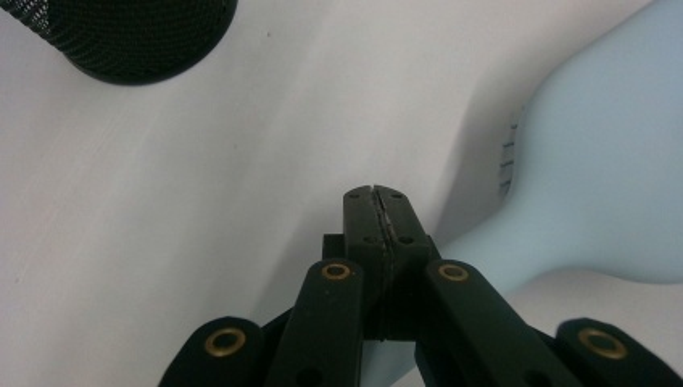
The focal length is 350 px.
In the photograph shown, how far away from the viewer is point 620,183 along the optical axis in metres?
0.097

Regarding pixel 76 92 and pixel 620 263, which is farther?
pixel 76 92

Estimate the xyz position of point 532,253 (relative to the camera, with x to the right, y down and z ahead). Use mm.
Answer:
(48, 15, 87)

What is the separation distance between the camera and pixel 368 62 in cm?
14.6

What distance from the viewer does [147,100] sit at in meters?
0.147

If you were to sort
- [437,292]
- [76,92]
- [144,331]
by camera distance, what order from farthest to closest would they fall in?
[76,92] → [144,331] → [437,292]

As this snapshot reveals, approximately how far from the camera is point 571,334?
5.6 cm

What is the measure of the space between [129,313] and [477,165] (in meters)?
0.143

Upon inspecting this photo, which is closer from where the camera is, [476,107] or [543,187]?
[543,187]

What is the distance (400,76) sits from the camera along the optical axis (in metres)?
0.143

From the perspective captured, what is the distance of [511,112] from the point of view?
0.453ft

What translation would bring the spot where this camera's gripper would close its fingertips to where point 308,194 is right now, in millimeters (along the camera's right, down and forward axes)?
(-22, -7, 22)

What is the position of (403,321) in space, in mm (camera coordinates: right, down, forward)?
(14, 29, 79)

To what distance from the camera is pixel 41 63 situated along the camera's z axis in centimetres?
15.3

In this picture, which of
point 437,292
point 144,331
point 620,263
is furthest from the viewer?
point 144,331

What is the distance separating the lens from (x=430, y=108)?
0.140 metres

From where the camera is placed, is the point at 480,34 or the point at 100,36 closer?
the point at 100,36

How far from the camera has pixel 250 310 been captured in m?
0.127

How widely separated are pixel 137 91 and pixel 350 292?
136 millimetres

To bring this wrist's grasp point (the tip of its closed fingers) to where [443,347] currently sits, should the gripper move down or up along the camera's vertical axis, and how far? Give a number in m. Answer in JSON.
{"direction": "down", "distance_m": 0.020}

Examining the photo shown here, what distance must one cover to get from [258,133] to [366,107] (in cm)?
4.5

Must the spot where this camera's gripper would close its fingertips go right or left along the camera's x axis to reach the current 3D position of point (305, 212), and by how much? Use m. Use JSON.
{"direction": "left", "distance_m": 0.023}

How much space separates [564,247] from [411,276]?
5.6 centimetres

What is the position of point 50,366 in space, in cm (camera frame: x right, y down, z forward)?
(-10.6, 6.3, 12.7)

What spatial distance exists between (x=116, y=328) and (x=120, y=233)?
0.035 metres

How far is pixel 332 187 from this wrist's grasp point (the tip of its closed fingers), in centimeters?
2.7

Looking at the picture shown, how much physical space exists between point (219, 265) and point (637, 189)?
135 mm
